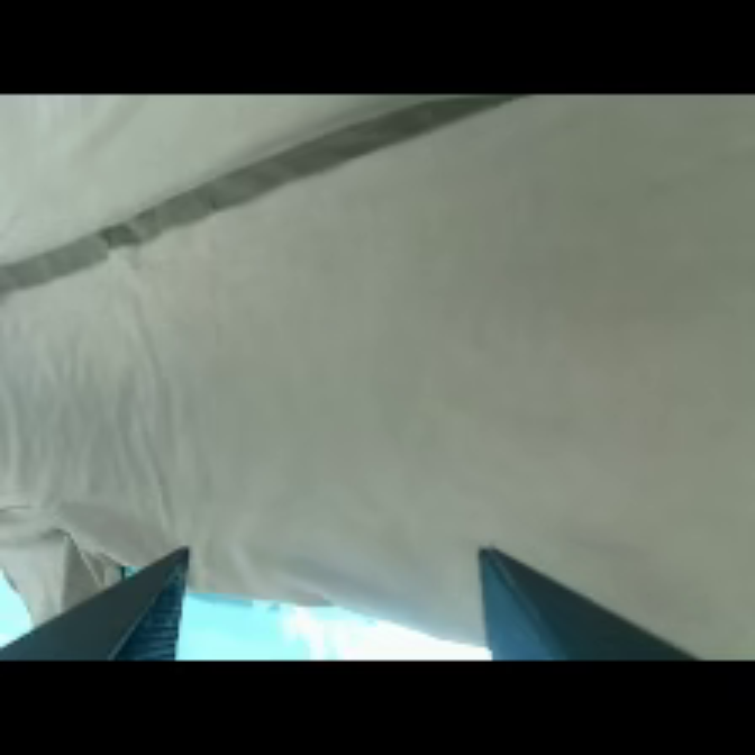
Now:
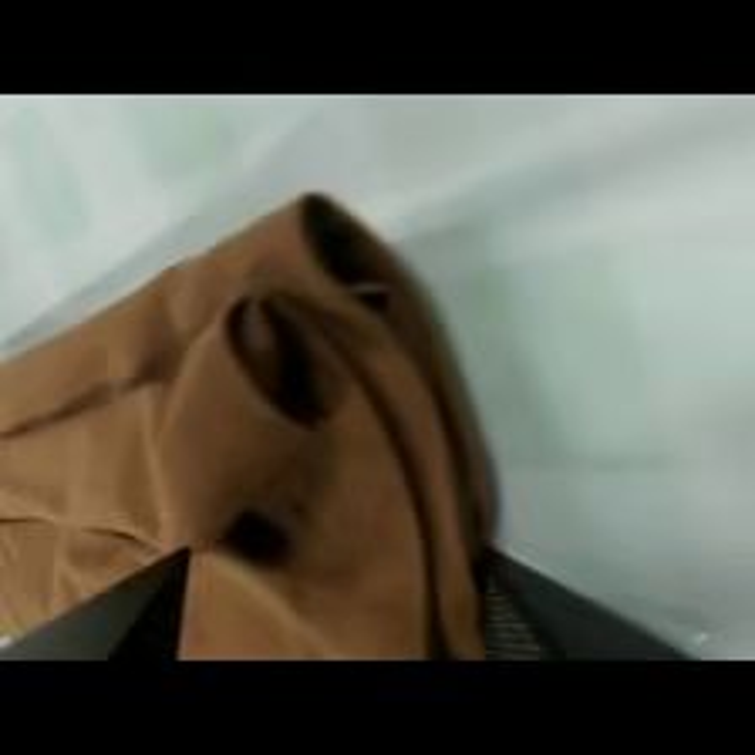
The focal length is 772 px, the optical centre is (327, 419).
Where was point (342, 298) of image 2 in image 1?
out of view
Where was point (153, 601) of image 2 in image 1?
on the gripper
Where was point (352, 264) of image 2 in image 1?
out of view
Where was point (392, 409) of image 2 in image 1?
out of view
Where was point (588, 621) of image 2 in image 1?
on the gripper
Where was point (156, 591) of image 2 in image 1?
on the gripper
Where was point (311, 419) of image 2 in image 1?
out of view
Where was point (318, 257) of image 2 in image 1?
out of view
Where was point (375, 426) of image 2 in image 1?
out of view
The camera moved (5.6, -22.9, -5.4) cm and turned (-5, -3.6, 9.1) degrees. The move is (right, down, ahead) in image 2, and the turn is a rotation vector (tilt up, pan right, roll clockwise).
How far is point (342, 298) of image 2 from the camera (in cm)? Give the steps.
In image 1: out of view, so can't triangulate
Depth by eye: about 16.7 cm
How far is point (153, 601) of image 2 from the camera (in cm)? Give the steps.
In image 1: it moves with the camera, so can't triangulate
Depth by eye: about 16.4 cm
